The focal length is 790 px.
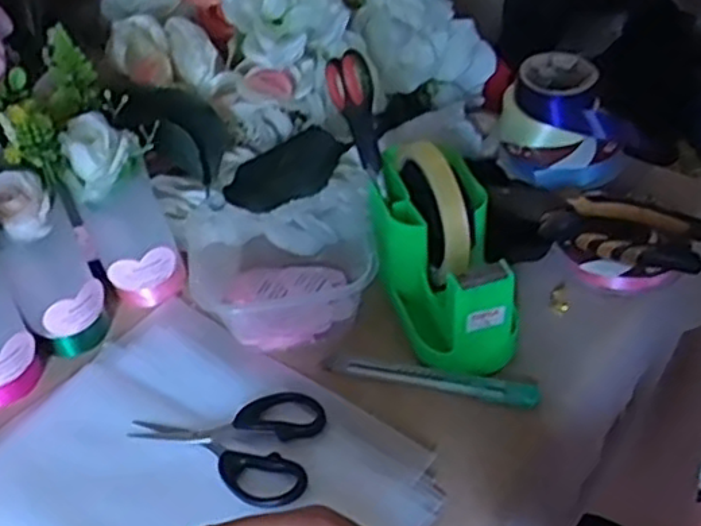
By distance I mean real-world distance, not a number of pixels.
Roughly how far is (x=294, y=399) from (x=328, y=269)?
11.7 centimetres

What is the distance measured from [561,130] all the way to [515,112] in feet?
0.126

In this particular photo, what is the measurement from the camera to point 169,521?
1.428ft

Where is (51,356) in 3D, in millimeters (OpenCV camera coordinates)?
(-200, 63, 534)

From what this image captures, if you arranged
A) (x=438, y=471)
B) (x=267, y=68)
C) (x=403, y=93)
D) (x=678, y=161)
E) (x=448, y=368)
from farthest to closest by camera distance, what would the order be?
(x=678, y=161) > (x=403, y=93) > (x=267, y=68) > (x=448, y=368) > (x=438, y=471)

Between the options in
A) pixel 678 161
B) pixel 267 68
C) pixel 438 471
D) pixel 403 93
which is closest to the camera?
pixel 438 471

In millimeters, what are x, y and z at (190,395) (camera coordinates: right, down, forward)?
(-101, 84, 497)

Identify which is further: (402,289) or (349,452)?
(402,289)

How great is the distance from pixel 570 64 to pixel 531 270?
0.182 m

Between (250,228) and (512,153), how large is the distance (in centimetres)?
21.0

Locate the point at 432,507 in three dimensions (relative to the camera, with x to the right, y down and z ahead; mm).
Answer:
(45, 136, 430)

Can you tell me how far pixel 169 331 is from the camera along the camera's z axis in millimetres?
538

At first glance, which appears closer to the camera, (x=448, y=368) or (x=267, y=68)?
(x=448, y=368)

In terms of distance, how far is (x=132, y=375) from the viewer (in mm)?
511

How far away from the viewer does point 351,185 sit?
591 millimetres

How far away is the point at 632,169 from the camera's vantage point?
61.5 centimetres

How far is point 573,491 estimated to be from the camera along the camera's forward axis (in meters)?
0.503

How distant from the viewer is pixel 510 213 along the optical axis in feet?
1.876

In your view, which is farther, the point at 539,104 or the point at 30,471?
the point at 539,104

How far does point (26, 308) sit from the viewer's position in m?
0.511

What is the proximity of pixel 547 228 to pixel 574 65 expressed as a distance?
0.148 meters

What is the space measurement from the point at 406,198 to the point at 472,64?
22.3 cm

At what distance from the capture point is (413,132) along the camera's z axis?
2.007 ft
